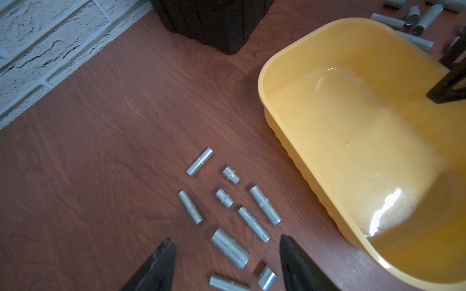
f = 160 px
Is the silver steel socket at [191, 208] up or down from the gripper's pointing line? down
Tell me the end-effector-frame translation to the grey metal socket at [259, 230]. right: 3.5 centimeters, down: 8.3 centimeters, forward: 7.0 centimeters
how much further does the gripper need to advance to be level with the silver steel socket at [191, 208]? 9.7 centimeters
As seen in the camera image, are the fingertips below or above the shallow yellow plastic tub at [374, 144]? below
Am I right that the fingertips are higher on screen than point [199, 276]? yes
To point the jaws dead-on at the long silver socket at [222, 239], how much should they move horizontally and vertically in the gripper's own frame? left: 0.9 centimeters, down: 8.9 centimeters
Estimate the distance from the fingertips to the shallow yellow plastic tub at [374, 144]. 22.5 centimeters
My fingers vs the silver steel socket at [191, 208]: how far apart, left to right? left: 5.1 centimeters
